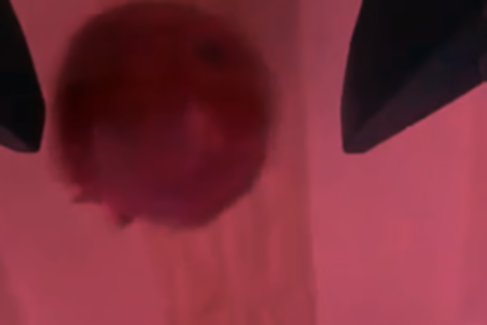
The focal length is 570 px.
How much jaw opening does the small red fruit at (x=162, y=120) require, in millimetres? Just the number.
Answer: 41
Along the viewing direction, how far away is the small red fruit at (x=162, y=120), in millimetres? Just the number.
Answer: 100
